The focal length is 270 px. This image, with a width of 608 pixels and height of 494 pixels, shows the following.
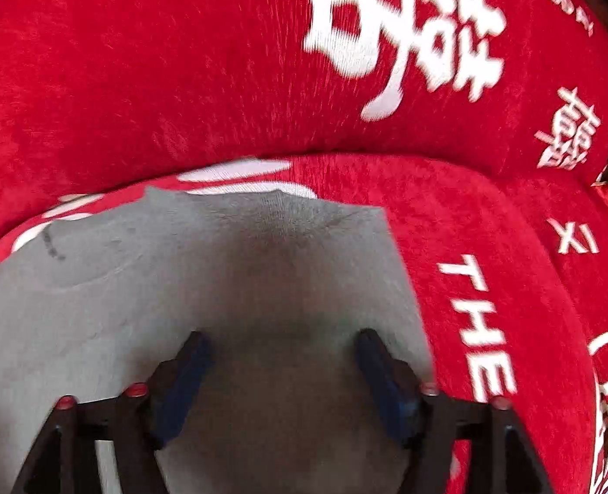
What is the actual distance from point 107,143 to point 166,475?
22.3cm

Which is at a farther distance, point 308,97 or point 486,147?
point 486,147

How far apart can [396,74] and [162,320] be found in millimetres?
221

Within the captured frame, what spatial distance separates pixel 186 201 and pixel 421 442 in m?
0.190

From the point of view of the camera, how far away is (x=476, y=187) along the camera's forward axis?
235 mm

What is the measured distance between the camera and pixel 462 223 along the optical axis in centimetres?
19.1

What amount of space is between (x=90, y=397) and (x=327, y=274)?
0.485ft

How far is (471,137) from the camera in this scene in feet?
0.718

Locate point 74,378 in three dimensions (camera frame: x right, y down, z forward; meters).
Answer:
(-0.129, 0.072, 0.096)

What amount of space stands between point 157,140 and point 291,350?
0.581ft

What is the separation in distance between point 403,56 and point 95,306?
0.266m

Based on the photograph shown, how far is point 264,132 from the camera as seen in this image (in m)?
0.194

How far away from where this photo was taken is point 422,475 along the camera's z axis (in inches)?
1.64

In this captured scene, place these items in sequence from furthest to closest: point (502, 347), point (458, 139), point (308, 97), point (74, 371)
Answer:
point (458, 139) → point (308, 97) → point (502, 347) → point (74, 371)

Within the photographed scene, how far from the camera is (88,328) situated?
4.60 inches

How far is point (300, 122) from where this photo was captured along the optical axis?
0.190 meters

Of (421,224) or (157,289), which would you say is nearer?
(157,289)

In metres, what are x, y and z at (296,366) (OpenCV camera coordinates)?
(-0.003, 0.053, 0.111)

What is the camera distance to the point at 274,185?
7.99 inches

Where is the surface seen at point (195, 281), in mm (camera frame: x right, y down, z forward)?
(-60, 19, 139)

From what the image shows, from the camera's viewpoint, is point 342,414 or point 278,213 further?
point 278,213

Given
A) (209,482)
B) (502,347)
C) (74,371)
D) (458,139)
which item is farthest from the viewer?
(458,139)

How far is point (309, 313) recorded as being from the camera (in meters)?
0.126
